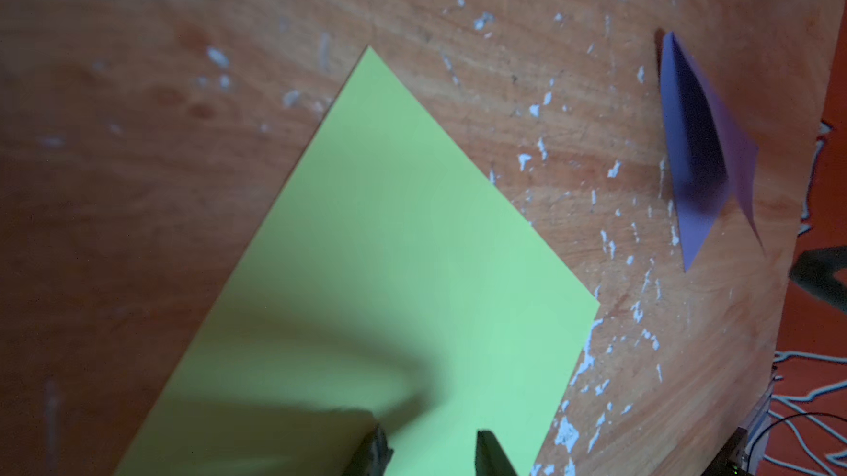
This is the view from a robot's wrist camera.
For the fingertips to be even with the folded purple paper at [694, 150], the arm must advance 14 centimetres.
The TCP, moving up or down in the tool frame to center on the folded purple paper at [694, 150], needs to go 6 centimetres up.
